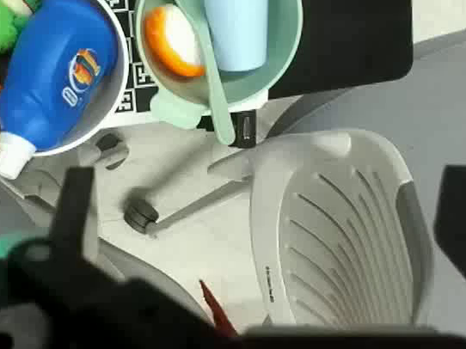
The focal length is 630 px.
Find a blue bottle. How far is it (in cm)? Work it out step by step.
Position in the image: (65, 49)
Edges: (8, 64), (82, 112)
Size in the image = sqrt((82 - 8)^2 + (112 - 64)^2) = 88 px
Real size ≈ 6.5 cm
Depth = focal length * real size / size in the image = 630 * 6.5 / 88 = 46.5 cm
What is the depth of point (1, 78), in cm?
50.5
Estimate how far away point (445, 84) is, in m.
0.999
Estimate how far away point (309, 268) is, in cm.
80.1
